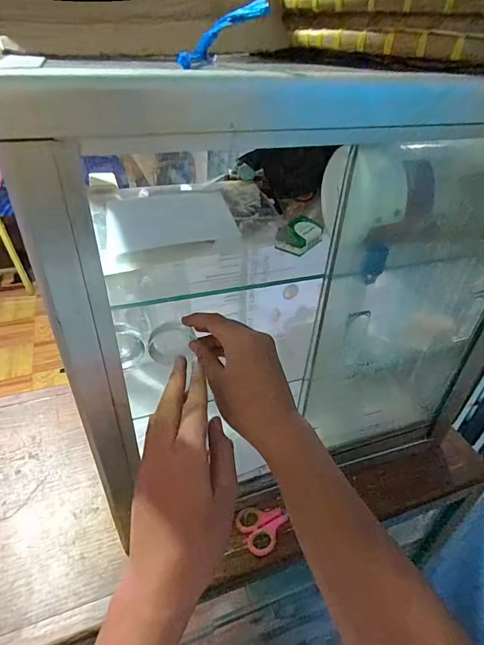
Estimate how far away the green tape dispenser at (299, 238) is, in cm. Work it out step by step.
Edges: (275, 235), (323, 235)
True size: about 4.9 cm
Size in the image = 323 - 275 = 48 px
Focal length: about 390 px
Distance from the camera = focal length * true size / size in the image = 390 * 4.9 / 48 = 39.8 cm
